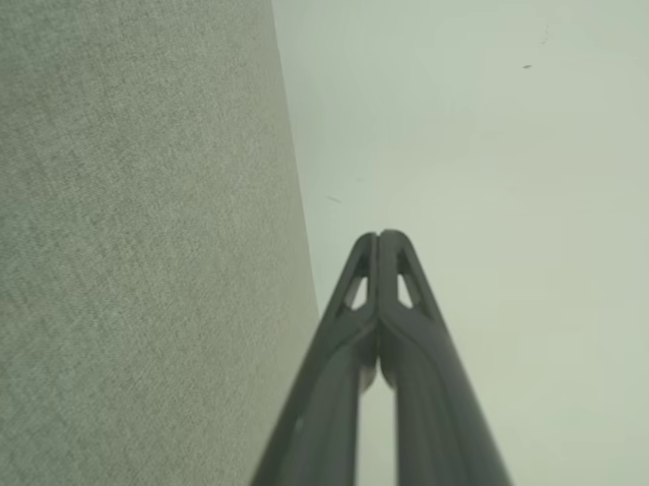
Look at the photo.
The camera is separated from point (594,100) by 0.468 m.
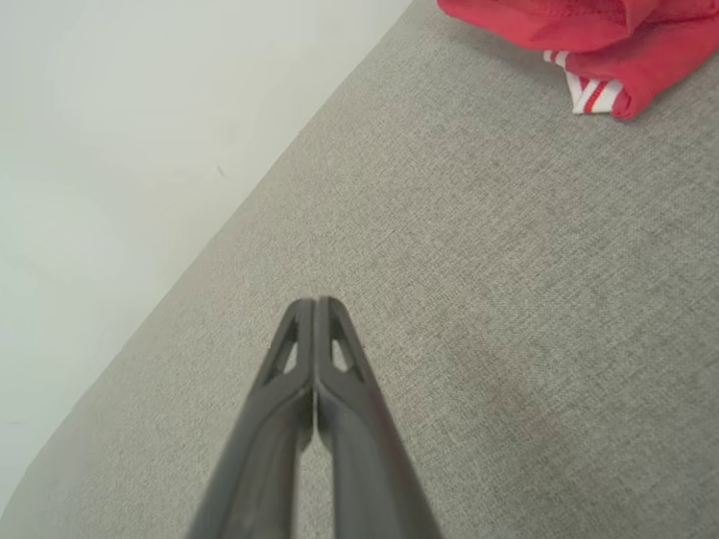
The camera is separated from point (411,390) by 0.197 m.
